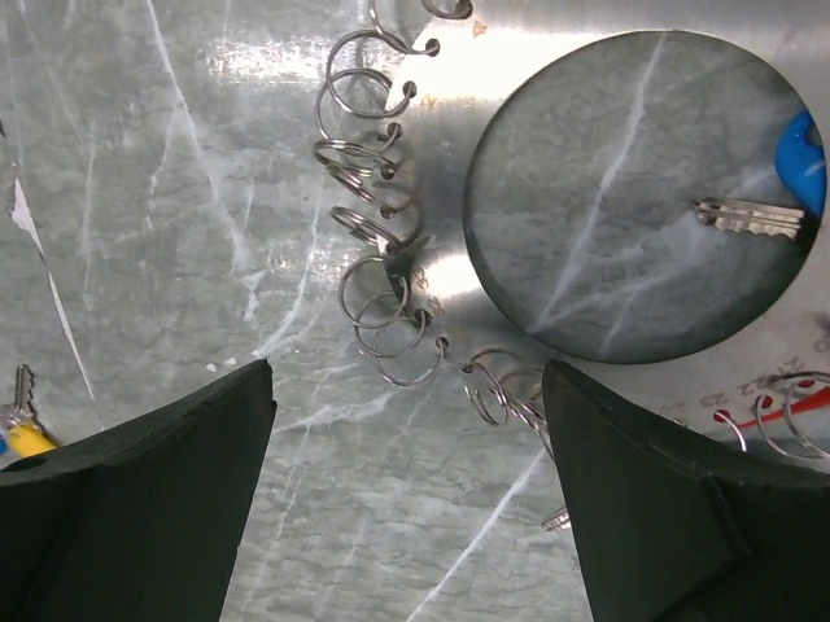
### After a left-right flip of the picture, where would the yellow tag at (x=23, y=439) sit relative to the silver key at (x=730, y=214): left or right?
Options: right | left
right

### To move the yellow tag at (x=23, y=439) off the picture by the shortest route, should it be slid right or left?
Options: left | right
left

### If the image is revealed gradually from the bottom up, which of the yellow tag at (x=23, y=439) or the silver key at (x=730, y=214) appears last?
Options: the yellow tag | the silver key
the silver key

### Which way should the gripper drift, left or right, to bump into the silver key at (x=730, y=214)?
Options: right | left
right

